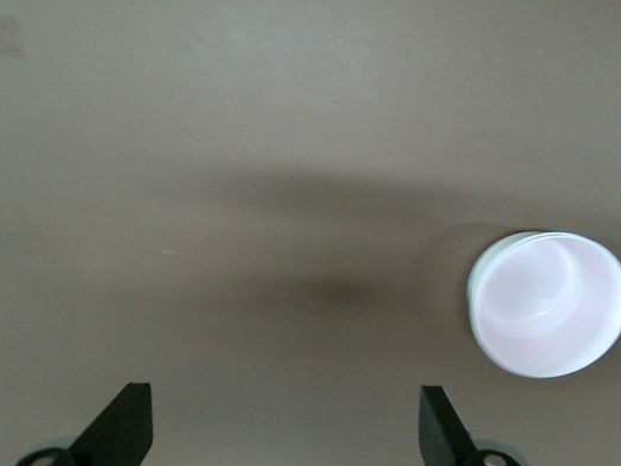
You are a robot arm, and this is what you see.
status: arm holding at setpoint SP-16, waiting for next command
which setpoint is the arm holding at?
the arm is holding at setpoint SP-16.
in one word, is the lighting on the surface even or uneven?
uneven
More than 28 inches between the camera and the spot at pixel (x=343, y=270)? Yes or no?
no
Estimate how far the spot at pixel (x=271, y=413) lies from the spot at (x=547, y=303) in the physical scene. No need to be exact.
11 inches
In this picture, how far from the camera is the spot at (x=547, y=303)? No need to be exact.
15 inches
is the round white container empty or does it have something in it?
it looks empty.
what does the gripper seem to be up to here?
probably reaching for a cup or bowl
